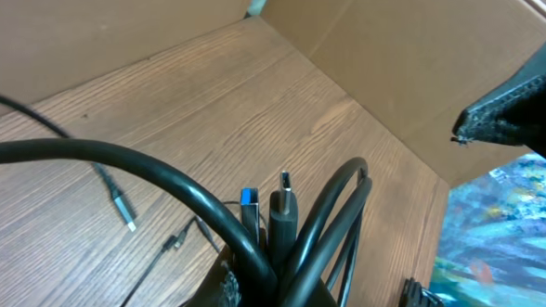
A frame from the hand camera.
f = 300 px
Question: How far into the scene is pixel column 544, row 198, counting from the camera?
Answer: 81.2 centimetres

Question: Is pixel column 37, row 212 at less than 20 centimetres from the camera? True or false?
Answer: false

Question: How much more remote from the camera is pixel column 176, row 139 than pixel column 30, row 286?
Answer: 20.7 centimetres

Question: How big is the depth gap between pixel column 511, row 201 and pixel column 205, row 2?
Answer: 17.6 centimetres

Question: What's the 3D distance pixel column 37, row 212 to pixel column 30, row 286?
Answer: 9.9 centimetres

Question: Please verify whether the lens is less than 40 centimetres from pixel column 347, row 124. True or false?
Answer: false

